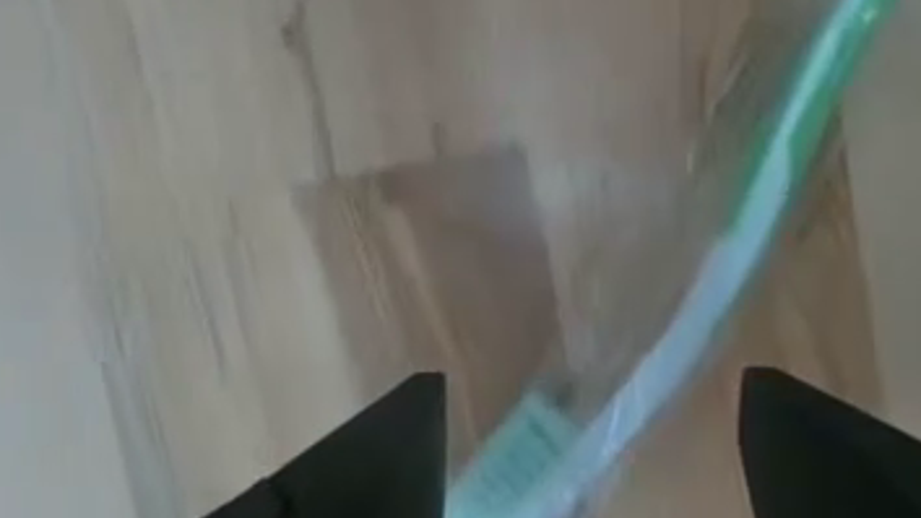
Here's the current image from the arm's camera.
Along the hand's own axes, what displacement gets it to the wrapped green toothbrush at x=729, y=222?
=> The fingertips will meet the wrapped green toothbrush at x=729, y=222 after a gripper-frame move of 2 cm right, 2 cm up and 1 cm forward.
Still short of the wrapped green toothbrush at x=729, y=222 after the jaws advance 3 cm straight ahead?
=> no
